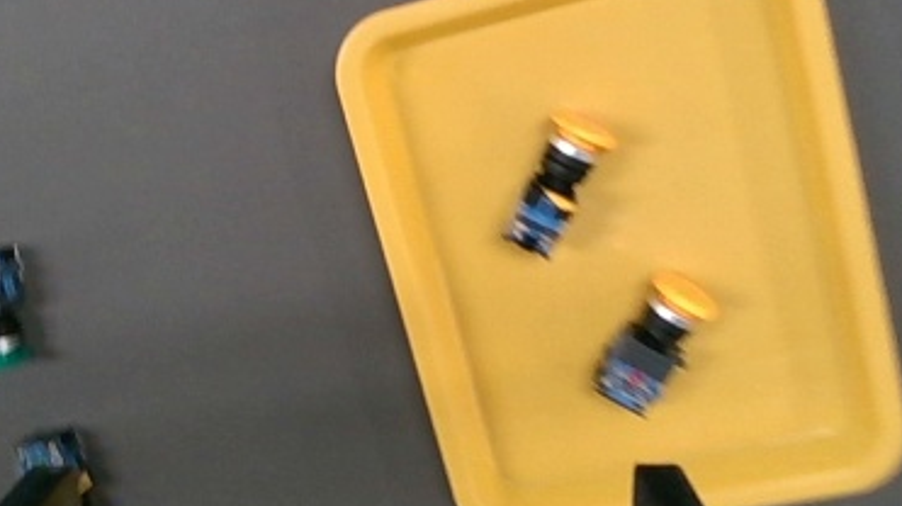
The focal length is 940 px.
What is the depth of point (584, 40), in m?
0.542
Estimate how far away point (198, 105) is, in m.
0.590
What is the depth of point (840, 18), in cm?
51.8
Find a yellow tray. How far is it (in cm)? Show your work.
Pixel: (689, 40)
Edge pixels: (396, 296), (861, 189)
Size in the image = sqrt((861 - 396)^2 + (296 - 189)^2) = 477 px
Real size: about 26.8 cm
Depth = focal length * real size / size in the image = 940 * 26.8 / 477 = 52.8 cm
